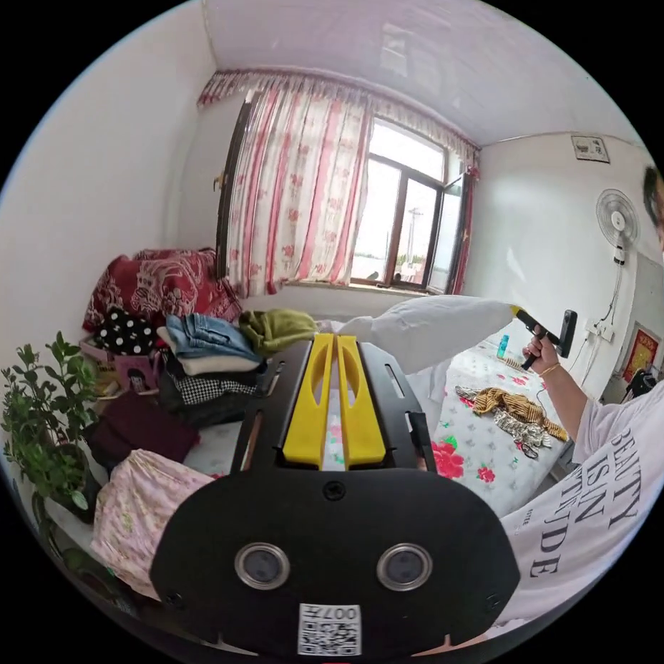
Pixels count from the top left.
**Question:** How much farther from the viewer is pixel (213, 197) than pixel (252, 350)? (in m)
**Answer:** 0.77 m more distance.

**Question:** Tell me whether pixel (232, 184) is closer to the camera than pixel (222, 299). Reply YES or NO.
**Answer:** YES.

**Question:** Tell me the distance from the camera to pixel (358, 264). (in m)
**Answer:** I'd estimate 2.36 m.

**Question:** distance from camera to pixel (250, 190)? (in m)
**Answer:** That's 1.52 m.

**Question:** Now find how far pixel (250, 190) is from pixel (213, 197). (in m)
**Answer:** I'd say 0.44 m.

**Question:** How far back from the lens is pixel (504, 232)? (in m)
**Answer:** Its depth is about 1.72 m.

